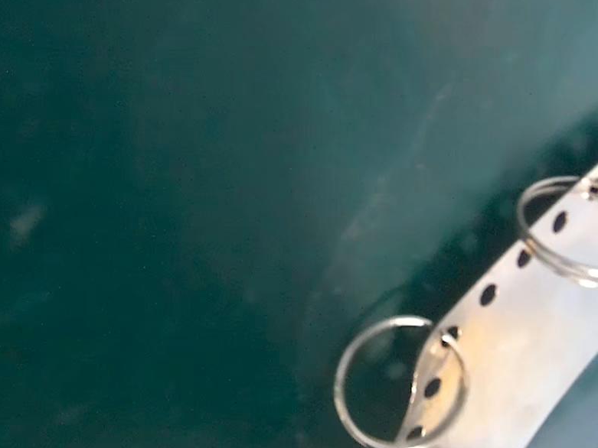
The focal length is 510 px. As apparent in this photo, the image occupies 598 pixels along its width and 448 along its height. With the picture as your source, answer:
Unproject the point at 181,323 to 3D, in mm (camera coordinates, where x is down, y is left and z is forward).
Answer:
(12, 14, 69)

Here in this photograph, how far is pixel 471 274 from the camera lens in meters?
0.09

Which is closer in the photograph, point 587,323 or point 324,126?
point 324,126

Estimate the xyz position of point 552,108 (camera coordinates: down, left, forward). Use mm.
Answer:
(-19, -44, 83)

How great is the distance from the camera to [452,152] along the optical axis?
7.7 centimetres

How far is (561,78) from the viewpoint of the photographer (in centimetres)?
8.1

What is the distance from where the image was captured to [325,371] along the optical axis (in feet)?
0.28

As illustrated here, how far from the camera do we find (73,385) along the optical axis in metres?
0.07

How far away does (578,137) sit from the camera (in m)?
0.09

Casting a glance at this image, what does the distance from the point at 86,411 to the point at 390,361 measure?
49 millimetres

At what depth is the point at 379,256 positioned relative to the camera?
80 mm

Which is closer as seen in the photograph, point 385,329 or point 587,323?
point 385,329

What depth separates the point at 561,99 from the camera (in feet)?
0.27

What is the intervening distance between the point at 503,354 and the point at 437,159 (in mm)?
50

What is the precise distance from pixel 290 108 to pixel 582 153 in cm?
6.4

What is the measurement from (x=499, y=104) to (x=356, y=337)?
0.04 m

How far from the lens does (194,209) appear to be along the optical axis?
0.06 m

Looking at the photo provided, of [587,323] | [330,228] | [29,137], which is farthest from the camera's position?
[587,323]

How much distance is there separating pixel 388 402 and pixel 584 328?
0.193 ft

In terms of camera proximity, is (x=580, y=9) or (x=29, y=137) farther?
(x=580, y=9)

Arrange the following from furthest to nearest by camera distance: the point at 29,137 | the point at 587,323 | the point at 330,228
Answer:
the point at 587,323 → the point at 330,228 → the point at 29,137

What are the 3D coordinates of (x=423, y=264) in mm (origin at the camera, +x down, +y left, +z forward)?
(7, -22, 85)
